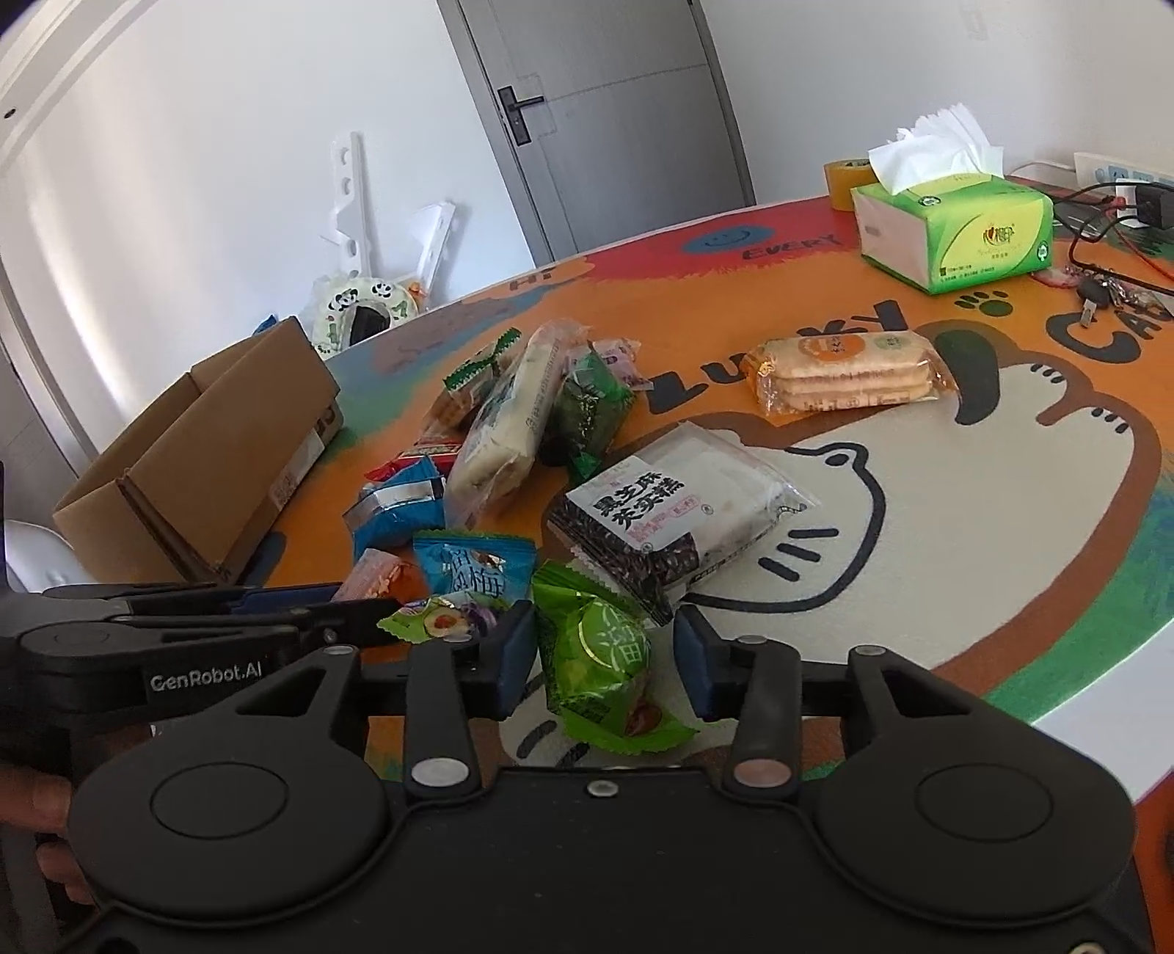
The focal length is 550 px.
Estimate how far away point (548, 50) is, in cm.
144.9
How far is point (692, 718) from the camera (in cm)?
13.0
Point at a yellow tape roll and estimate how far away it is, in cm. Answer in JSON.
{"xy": [845, 173], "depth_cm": 47.0}
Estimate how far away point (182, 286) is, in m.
1.69
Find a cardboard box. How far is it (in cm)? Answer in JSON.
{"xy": [189, 488], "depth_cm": 24.3}
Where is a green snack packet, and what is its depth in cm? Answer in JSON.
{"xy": [593, 641], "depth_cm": 12.5}
